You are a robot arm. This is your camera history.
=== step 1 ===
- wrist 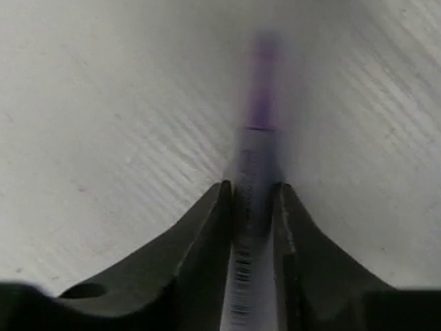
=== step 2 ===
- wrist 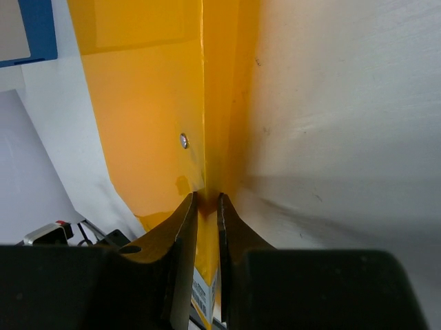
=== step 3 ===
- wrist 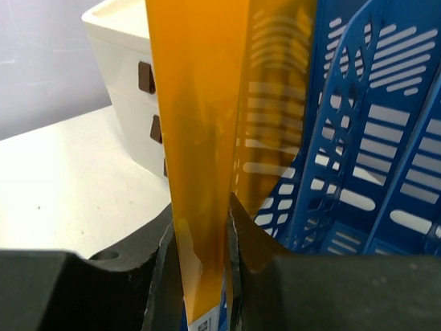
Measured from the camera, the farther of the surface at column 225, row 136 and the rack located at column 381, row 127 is the rack located at column 381, row 127.
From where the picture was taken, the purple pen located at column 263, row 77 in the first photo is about 138 mm away.
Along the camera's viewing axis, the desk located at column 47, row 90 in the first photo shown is 152 mm out.
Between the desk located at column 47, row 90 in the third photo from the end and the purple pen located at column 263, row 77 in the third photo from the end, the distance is 61 mm.
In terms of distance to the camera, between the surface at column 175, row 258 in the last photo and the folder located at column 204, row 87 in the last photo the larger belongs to the surface at column 175, row 258 in the last photo.
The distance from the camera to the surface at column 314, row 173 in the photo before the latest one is 117 mm.
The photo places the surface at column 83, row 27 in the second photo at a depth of 245 mm.
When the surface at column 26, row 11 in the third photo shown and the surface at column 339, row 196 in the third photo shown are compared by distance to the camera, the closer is the surface at column 339, row 196 in the third photo shown.
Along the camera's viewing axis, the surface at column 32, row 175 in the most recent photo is 574 mm out.
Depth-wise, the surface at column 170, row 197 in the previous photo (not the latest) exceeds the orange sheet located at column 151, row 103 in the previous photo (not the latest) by 37 mm.
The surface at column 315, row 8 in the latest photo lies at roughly 251 mm from the camera.
